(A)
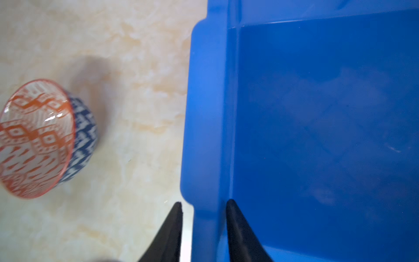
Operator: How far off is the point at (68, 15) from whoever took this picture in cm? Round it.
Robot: 24
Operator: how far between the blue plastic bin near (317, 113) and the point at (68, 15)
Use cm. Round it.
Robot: 38
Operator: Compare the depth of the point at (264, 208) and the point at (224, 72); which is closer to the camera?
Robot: point at (224, 72)
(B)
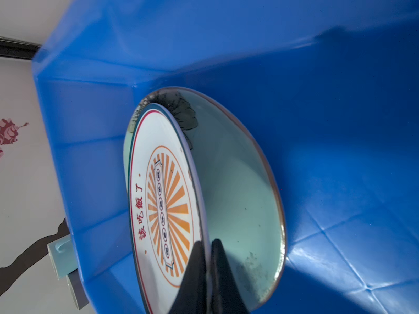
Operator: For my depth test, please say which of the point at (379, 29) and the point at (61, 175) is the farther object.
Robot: point at (61, 175)
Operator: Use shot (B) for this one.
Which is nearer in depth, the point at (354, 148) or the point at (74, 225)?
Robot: point at (354, 148)
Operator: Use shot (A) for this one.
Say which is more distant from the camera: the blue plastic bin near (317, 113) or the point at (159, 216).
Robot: point at (159, 216)
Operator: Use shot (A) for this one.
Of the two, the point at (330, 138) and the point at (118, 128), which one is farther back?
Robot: point at (118, 128)
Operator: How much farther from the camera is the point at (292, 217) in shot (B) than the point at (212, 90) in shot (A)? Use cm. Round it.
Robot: 5
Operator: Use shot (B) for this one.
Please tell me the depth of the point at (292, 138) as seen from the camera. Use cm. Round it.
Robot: 12
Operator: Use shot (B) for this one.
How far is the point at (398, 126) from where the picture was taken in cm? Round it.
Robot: 9
